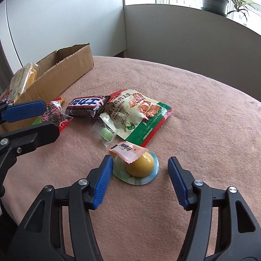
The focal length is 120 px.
Question: Of the two, the seemingly part-filled cardboard box located at (62, 70) and point (218, 180), which is closest to the camera? Tell me briefly.
Answer: Point (218, 180).

Question: The jelly cup located at (138, 167) — depth? Answer in a sentence.
Answer: That's 10.9 cm.

Question: What's the depth of point (151, 177) in this frame? Tell me briefly.
Answer: Depth: 11.4 cm.

